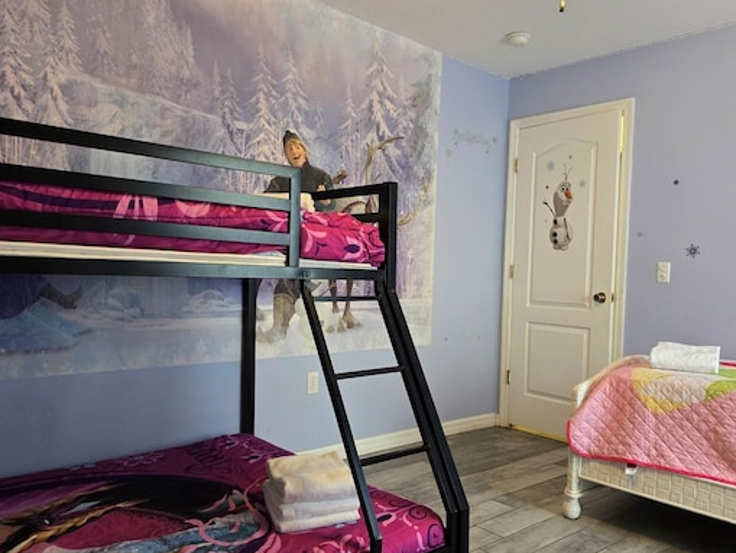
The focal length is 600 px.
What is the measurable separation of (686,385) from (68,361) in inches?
94.7

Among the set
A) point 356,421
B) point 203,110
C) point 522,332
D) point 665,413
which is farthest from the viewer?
point 522,332

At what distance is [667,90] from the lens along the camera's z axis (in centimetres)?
336

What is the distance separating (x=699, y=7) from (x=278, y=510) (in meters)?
3.01

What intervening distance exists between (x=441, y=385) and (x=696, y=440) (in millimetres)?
1766

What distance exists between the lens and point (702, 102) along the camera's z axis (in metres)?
3.22

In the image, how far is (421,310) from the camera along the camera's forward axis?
367 cm

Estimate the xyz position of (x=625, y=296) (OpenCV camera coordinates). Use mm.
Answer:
(1543, 117, 3525)

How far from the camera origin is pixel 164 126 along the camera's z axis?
8.64 ft

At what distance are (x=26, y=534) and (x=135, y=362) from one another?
87 cm

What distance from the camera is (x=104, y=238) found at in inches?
60.0

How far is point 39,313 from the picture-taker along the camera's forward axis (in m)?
2.33

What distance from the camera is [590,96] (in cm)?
372

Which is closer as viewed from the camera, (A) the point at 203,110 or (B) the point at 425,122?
(A) the point at 203,110

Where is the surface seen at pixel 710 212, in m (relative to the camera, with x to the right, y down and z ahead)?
(1.87, -0.35, 3.18)

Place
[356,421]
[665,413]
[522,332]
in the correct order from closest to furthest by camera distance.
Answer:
[665,413]
[356,421]
[522,332]

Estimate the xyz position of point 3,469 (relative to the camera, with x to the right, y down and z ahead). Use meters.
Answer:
(-1.33, 0.71, 2.26)

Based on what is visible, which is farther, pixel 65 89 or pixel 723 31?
pixel 723 31

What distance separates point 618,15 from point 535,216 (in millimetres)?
1351

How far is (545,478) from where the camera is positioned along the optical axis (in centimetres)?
309

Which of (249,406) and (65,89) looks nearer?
(65,89)

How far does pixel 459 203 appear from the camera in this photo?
3876 mm

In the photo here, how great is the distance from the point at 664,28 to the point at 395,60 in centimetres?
148
